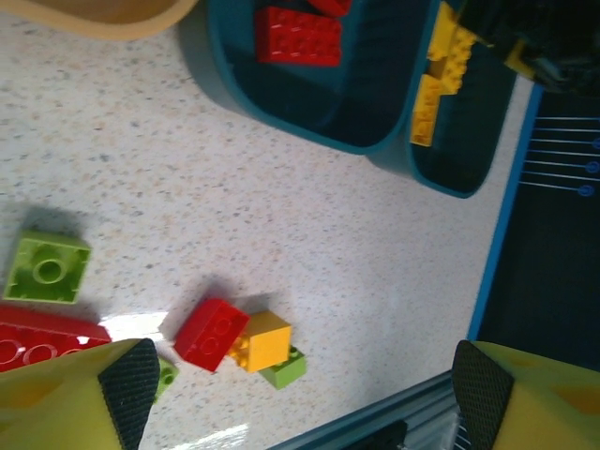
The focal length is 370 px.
After a 180-degree roll of the camera about its lens axis, is the long red brick at (37, 341) pictured to the left or right of the orange brick at (263, 340)? Answer: Right
If a sonar at the camera pinged, whose echo would come back last, the small green brick at (281, 367) or the long red brick at (37, 341)? Answer: The small green brick
Suppose the long red brick at (37, 341) gets nudged to the left in the picture; would it end up more centred? Answer: No
To reach the square green brick at (47, 268) from the image centre, should the gripper move away from or towards the image's right edge? Answer: Away from
If two balls were rolled at equal speed straight from the camera, one to the long red brick at (37, 341) and one to the orange brick at (263, 340), which object would be hit later, the long red brick at (37, 341) or the orange brick at (263, 340)? Answer: The orange brick
Someone says the orange brick at (263, 340) is nearer to the camera than the square green brick at (47, 268). Are they right? Answer: No
